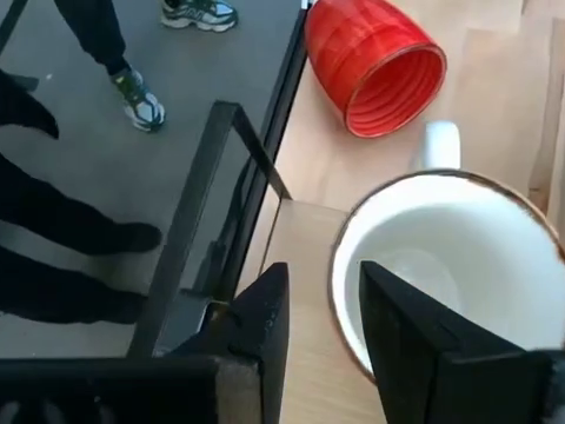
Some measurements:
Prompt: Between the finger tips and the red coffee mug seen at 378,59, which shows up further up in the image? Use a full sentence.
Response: The red coffee mug seen at 378,59 is further up in the image.

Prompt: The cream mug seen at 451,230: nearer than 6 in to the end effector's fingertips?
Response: Yes.

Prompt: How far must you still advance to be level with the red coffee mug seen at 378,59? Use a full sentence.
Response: The approach depth from the fingertips to the red coffee mug seen at 378,59 is about 7.1 in.

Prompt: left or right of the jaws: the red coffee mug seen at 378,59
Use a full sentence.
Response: For alignment with the red coffee mug seen at 378,59, the direction of travel is right.

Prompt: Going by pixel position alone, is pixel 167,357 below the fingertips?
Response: Yes.

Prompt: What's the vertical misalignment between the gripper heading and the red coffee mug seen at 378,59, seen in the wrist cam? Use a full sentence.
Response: In the gripper frame, the vertical correction needed to align with the red coffee mug seen at 378,59 is 2.4 in up.

